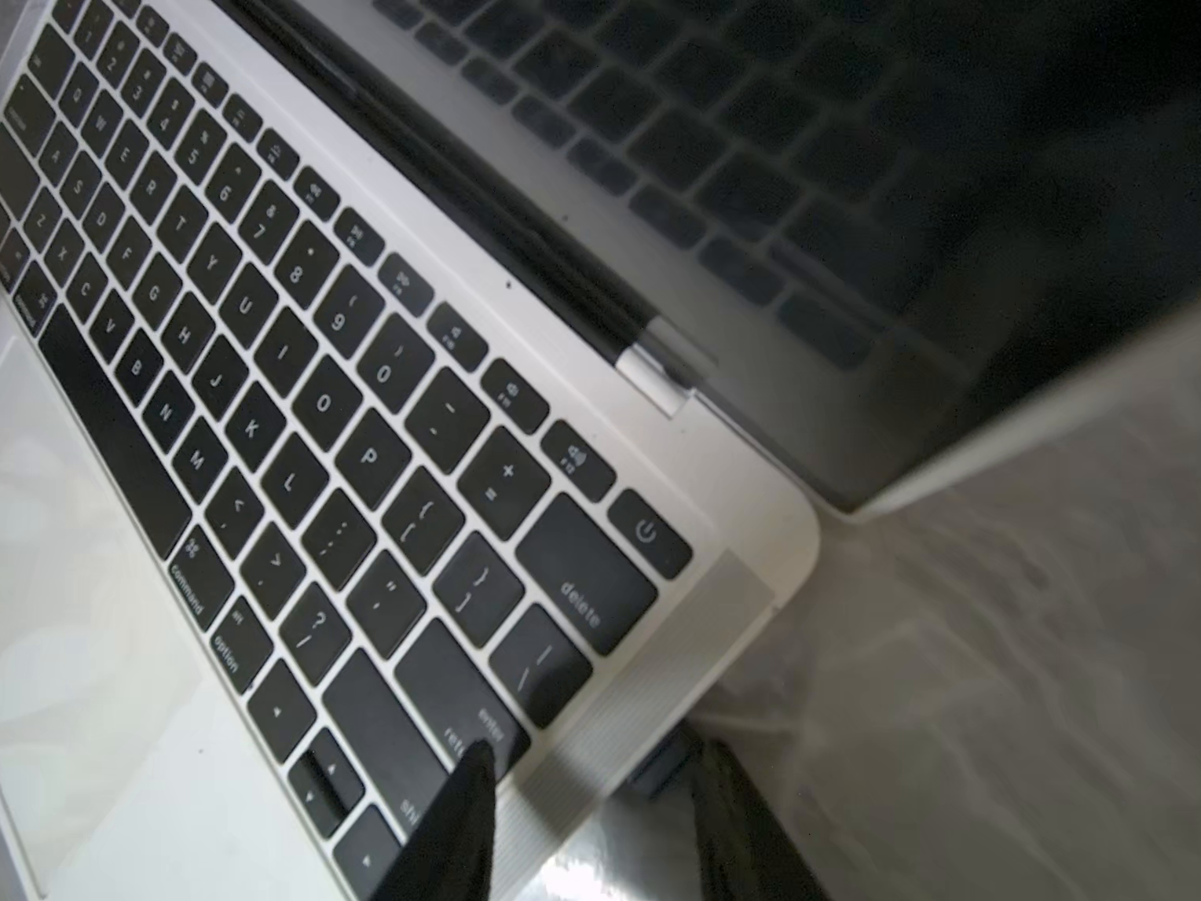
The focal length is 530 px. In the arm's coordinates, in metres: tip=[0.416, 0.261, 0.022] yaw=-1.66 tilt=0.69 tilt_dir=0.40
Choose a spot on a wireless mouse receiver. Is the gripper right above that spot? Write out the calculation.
Wireless mouse receiver: at (662, 763)
Where the gripper would land: (592, 772)
Error right in the image ≈ 0.013 m
Error up in the image ≈ 0.002 m
Image right, in the arm's axes = (cos(yaw), sin(yaw)) = (cos(-1.66), sin(-1.66)) = (-0.089, -0.996)
Image up, in the arm's axes = (-sin(yaw), cos(yaw)) = (0.996, -0.089)
Move = error right × image right + error up × image up = 0.013 × (-0.089, -0.996) + 0.002 × (0.996, -0.089) = (0.001, -0.013) m
Target = tip + move = (0.416, 0.261) + (0.001, -0.013) = (0.417, 0.248) m
Distance to move = √(0.001² + (-0.013)²) = 0.013 m
Lined up (within 0.02 m)? 0.013 < 0.02, so yes
